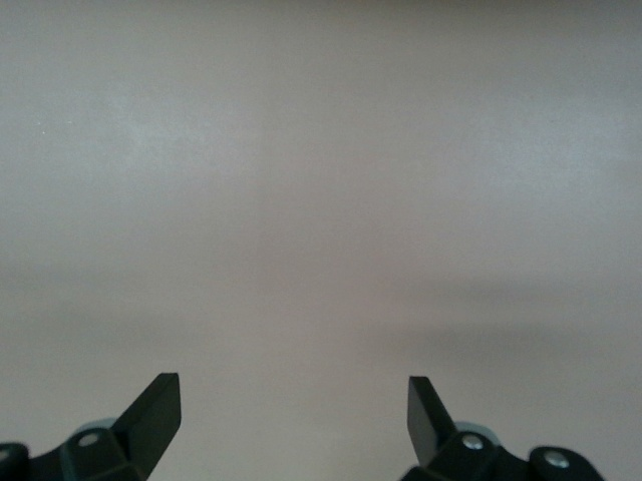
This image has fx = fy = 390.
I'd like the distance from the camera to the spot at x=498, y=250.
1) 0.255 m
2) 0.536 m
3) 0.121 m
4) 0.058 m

2) 0.536 m

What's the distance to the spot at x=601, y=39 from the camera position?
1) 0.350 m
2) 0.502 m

2) 0.502 m

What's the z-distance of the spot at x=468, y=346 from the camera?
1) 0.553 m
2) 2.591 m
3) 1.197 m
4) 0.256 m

1) 0.553 m

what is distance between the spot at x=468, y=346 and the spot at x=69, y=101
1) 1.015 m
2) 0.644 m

2) 0.644 m

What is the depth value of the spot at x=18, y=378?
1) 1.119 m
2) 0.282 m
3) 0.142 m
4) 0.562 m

4) 0.562 m

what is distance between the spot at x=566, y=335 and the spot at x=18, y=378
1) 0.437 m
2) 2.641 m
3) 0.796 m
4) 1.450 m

3) 0.796 m

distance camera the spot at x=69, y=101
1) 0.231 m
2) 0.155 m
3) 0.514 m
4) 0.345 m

3) 0.514 m

